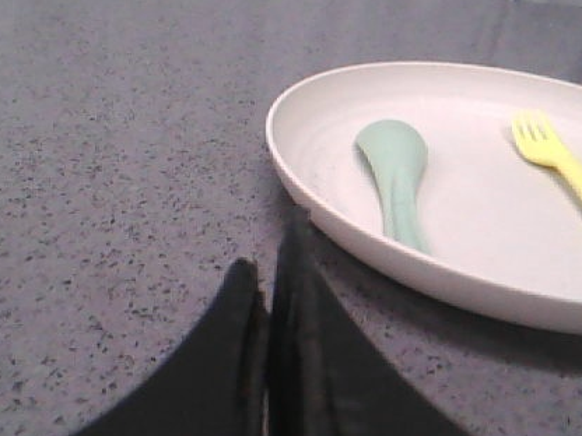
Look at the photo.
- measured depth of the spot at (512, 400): 8.6in
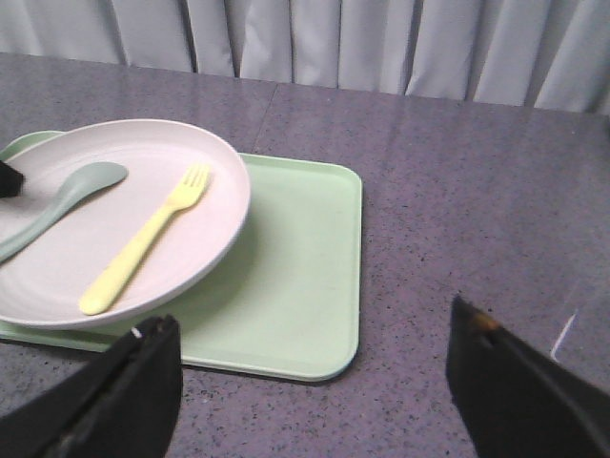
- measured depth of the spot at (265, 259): 16.0in
